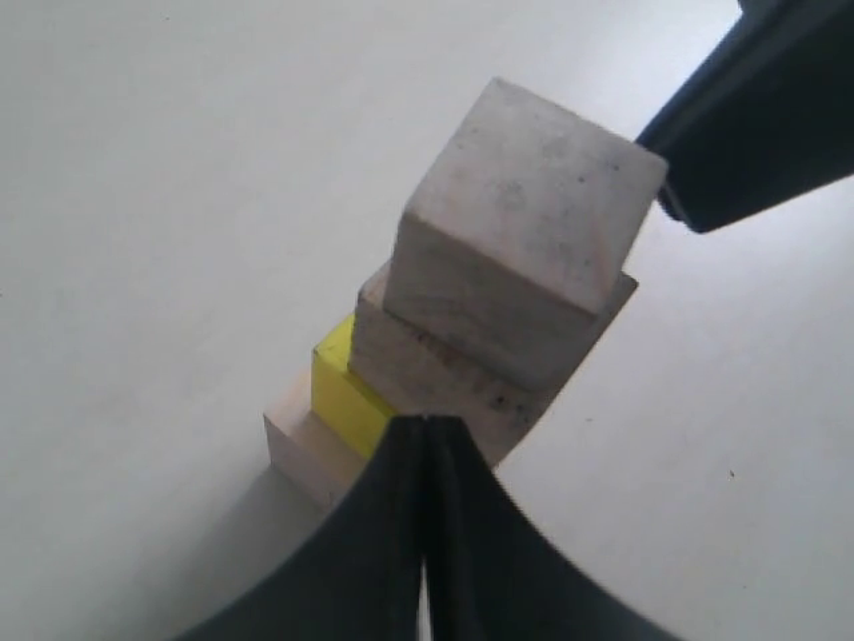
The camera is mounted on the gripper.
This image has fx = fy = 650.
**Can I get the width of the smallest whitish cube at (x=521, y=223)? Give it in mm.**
38 mm

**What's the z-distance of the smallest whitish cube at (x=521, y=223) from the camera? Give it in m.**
0.115 m

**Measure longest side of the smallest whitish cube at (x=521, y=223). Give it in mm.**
53 mm

